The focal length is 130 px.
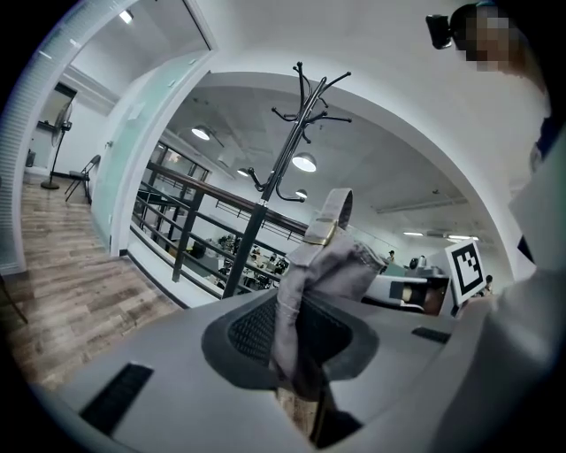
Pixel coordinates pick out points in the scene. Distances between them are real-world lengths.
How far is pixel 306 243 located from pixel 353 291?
0.200 ft

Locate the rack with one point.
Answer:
[288, 159]

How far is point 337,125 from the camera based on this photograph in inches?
93.77

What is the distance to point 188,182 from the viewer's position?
916 mm

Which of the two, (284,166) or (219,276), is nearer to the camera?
(284,166)

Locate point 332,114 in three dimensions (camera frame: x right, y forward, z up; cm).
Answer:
(96.6, 213.6, 221.8)

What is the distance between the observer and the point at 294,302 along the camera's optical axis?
0.089 meters

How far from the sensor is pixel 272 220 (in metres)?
0.867

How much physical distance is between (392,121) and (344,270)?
1510 millimetres

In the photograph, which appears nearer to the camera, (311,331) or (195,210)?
(311,331)

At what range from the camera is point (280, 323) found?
0.087 metres

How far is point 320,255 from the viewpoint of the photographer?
0.095 m

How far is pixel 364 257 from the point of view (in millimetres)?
100

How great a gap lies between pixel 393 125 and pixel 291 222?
1310 mm

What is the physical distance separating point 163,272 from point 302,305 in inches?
57.03

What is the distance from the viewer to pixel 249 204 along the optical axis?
878mm

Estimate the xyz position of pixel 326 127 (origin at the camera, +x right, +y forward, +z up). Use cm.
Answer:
(96.1, 258.2, 222.7)

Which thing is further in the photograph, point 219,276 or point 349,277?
point 219,276
